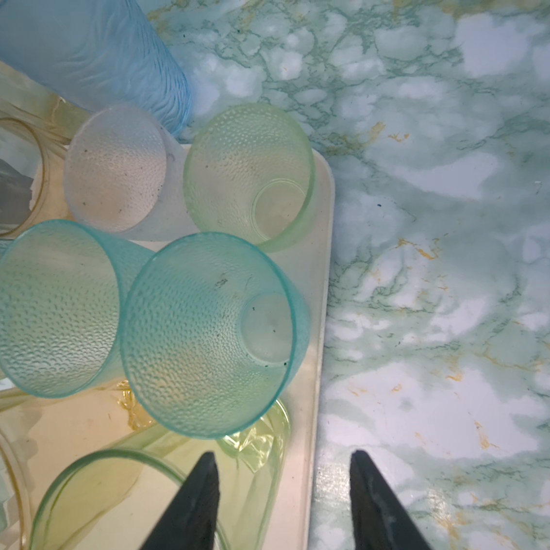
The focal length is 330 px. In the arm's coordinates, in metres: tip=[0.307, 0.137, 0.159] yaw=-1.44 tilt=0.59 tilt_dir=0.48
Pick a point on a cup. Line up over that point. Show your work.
Cup: pixel (251, 156)
Going straight down, the gripper lands at: (321, 373)
Offset right in the image ~ -0.029 m
Offset up in the image ~ 0.119 m
Image right, in the arm's axes = (cos(yaw), sin(yaw)) = (cos(-1.44), sin(-1.44)) = (0.130, -0.991)
Image up, in the arm's axes = (-sin(yaw), cos(yaw)) = (0.991, 0.130)
Move = offset right * image right + offset up * image up = -0.029 * (0.130, -0.991) + 0.119 * (0.991, 0.130) = (0.114, 0.044) m
Goal = tip + move = (0.307, 0.137) + (0.114, 0.044) = (0.421, 0.181) m
Distance to move = sqrt(0.114**2 + 0.044**2) = 0.122 m
Lined up before moving (within 0.02 m)? 0.122 >= 0.02, so no
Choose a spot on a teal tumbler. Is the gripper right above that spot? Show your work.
Teal tumbler: pixel (67, 270)
Going straight down, the gripper lands at: (321, 373)
Offset right in the image ~ -0.111 m
Offset up in the image ~ 0.061 m
Image right, in the arm's axes = (cos(yaw), sin(yaw)) = (cos(-1.44), sin(-1.44)) = (0.130, -0.991)
Image up, in the arm's axes = (-sin(yaw), cos(yaw)) = (0.991, 0.130)
Move = offset right * image right + offset up * image up = -0.111 * (0.130, -0.991) + 0.061 * (0.991, 0.130) = (0.046, 0.118) m
Goal = tip + move = (0.307, 0.137) + (0.046, 0.118) = (0.353, 0.255) m
Distance to move = sqrt(0.046**2 + 0.118**2) = 0.127 m
Lined up (within 0.02 m)? 0.127 >= 0.02, so no
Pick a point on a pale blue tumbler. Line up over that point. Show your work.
Pale blue tumbler: pixel (86, 47)
Going straight down, the gripper lands at: (321, 373)
Offset right in the image ~ -0.114 m
Offset up in the image ~ 0.173 m
Image right, in the arm's axes = (cos(yaw), sin(yaw)) = (cos(-1.44), sin(-1.44)) = (0.130, -0.991)
Image up, in the arm's axes = (-sin(yaw), cos(yaw)) = (0.991, 0.130)
Move = offset right * image right + offset up * image up = -0.114 * (0.130, -0.991) + 0.173 * (0.991, 0.130) = (0.157, 0.135) m
Goal = tip + move = (0.307, 0.137) + (0.157, 0.135) = (0.464, 0.272) m
Distance to move = sqrt(0.157**2 + 0.135**2) = 0.207 m
Lined up before moving (within 0.02 m)? 0.207 >= 0.02, so no
